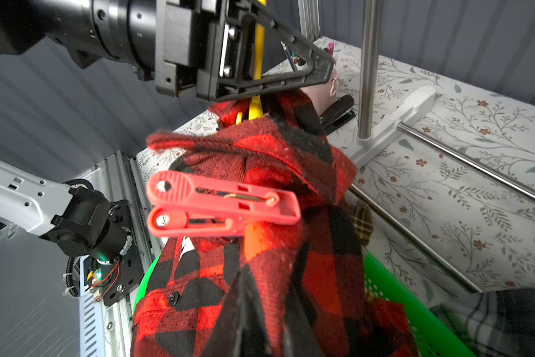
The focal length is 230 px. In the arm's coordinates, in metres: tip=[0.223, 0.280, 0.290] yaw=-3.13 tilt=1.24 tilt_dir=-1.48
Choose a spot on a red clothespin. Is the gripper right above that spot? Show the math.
Red clothespin: at (192, 200)
Spot straight below the gripper: (266, 286)
Gap right in the picture ≈ -0.016 m
Gap up in the picture ≈ 0.014 m
Picture right, in the arm's axes = (cos(yaw), sin(yaw)) = (cos(-3.13), sin(-3.13)) = (-1.000, -0.012)
Picture up, in the arm's axes = (-sin(yaw), cos(yaw)) = (0.012, -1.000)
Move = gap right × picture right + gap up × picture up = -0.016 × (-1.000, -0.012) + 0.014 × (0.012, -1.000) = (0.016, -0.014) m
Target = tip + move = (0.223, 0.280) + (0.016, -0.014) = (0.239, 0.266) m
Distance to move = √(0.016² + (-0.014)²) = 0.021 m
Lined up (within 0.02 m)? 0.021 ≥ 0.02, so no
